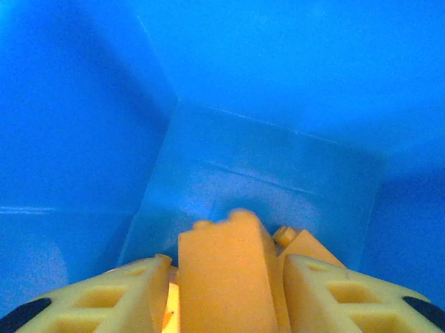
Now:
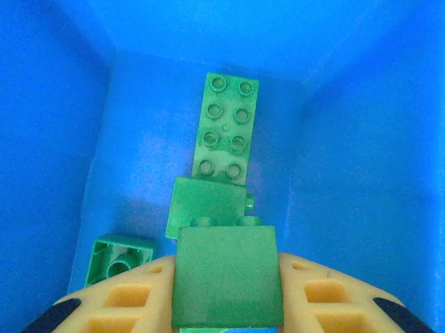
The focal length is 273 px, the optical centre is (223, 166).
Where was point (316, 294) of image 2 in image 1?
on the gripper
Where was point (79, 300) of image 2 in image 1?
on the gripper
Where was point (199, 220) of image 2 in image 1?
moved
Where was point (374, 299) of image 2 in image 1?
on the gripper
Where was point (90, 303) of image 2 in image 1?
on the gripper
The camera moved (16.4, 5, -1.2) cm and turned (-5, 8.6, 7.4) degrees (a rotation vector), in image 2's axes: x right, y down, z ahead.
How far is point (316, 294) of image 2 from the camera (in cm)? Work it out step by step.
In image 1: it moves with the camera, so can't triangulate
Depth: about 7.2 cm
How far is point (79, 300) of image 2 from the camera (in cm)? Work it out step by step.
In image 1: it moves with the camera, so can't triangulate
Depth: about 6.3 cm
